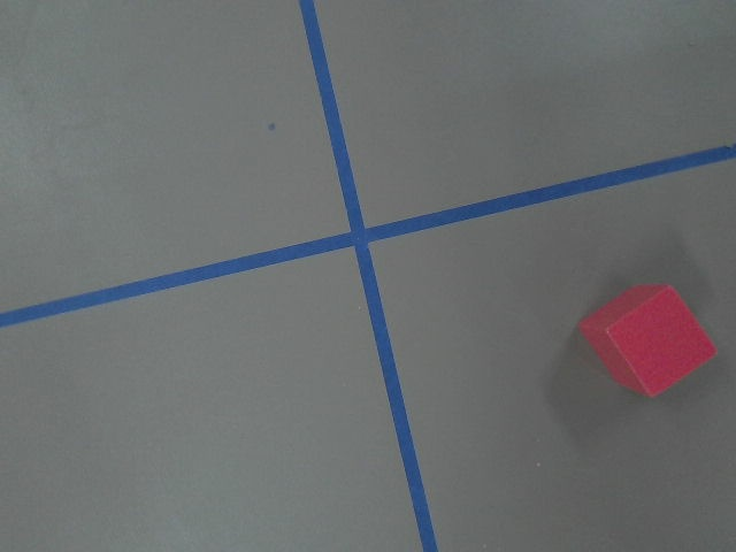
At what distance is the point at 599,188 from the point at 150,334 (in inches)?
13.30

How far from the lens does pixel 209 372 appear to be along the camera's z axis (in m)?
0.383

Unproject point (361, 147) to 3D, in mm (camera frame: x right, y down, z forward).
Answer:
(-5, -94, 383)

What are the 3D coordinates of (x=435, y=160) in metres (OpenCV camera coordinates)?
(0.048, -0.084, 0.382)

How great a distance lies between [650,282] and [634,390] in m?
0.080

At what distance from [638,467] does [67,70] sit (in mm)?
500

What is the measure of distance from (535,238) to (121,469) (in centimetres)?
34.0

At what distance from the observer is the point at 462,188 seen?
15.00 inches

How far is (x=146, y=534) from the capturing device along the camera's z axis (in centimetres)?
38.3

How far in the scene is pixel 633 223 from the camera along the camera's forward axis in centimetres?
37.7

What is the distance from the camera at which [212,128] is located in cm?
38.6

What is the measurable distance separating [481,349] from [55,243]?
317mm

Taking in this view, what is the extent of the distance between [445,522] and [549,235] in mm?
216

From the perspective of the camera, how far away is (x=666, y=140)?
1.238 ft

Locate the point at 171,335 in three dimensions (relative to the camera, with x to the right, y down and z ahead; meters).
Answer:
(-0.141, 0.041, 0.385)

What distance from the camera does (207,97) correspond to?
0.387 m

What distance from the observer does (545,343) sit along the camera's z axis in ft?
1.238

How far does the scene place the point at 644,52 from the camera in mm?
379
